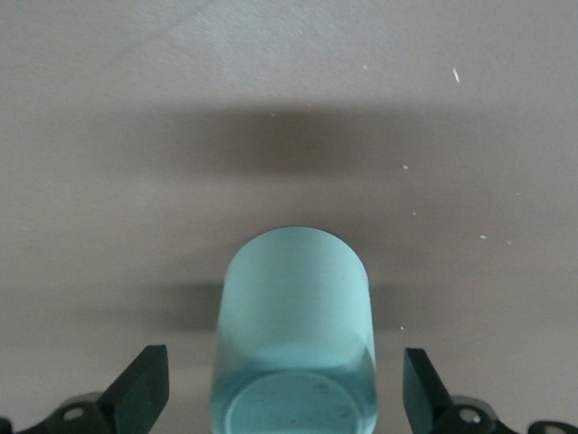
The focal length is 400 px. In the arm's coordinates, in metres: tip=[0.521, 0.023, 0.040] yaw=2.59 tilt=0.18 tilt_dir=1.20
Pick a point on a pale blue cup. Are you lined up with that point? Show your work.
Pale blue cup: at (294, 396)
Going straight down, the gripper lands at: (290, 357)
Gap right in the picture ≈ 0.002 m
Gap up in the picture ≈ 0.016 m (measured parallel to the ground, though from here the point appears below the landing spot)
Picture right, in the arm's axes = (cos(yaw), sin(yaw)) = (cos(2.59), sin(2.59)) = (-0.852, 0.524)
Picture up, in the arm's axes = (-sin(yaw), cos(yaw)) = (-0.524, -0.852)
Move = gap right × picture right + gap up × picture up = 0.002 × (-0.852, 0.524) + 0.016 × (-0.524, -0.852) = (-0.010, -0.013) m
Goal = tip + move = (0.521, 0.023) + (-0.010, -0.013) = (0.511, 0.010) m
Distance to move = √((-0.010)² + (-0.013)²) = 0.016 m
Lined up (within 0.02 m)? 0.016 < 0.02, so yes
